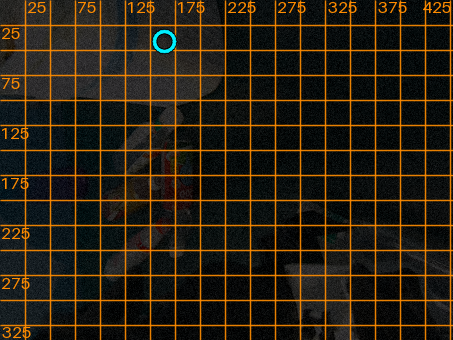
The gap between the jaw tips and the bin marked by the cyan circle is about 30 cm.
